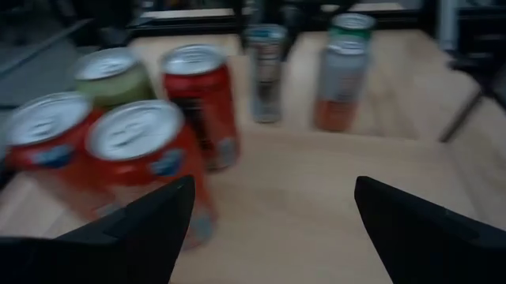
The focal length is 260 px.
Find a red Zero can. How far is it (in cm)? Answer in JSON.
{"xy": [194, 64], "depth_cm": 21.6}
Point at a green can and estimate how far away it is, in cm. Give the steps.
Location: (111, 77)
Opposite edges: (75, 87), (145, 69)
Span in the image = √((145 - 75)² + (87 - 69)²) = 72 px
True span ≈ 5.8 cm
Depth = focal length × true span / span in the image = 260 × 5.8 / 72 = 20.9 cm
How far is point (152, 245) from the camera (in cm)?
7.0
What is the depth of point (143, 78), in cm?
22.6
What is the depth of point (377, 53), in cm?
54.5
